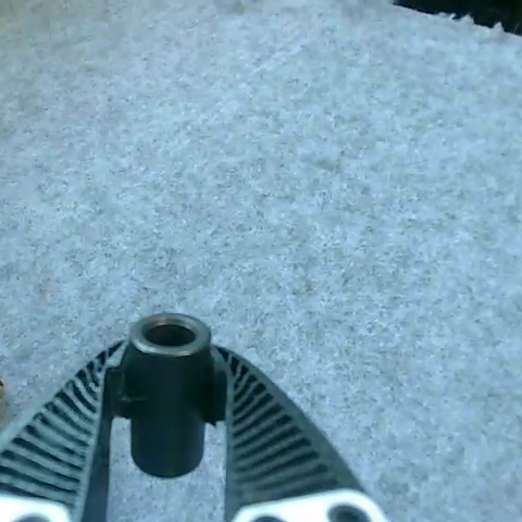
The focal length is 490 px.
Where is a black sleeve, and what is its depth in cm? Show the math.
Location: (165, 404)
Opposite edges: (171, 313), (171, 477)
Apparent size = 477 - 313 = 164 px
Actual size ≈ 4.1 cm
Depth = focal length * actual size / apparent size = 490 * 4.1 / 164 = 12.2 cm
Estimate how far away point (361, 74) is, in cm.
30.9
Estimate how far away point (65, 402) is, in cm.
10.0
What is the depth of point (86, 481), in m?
0.080
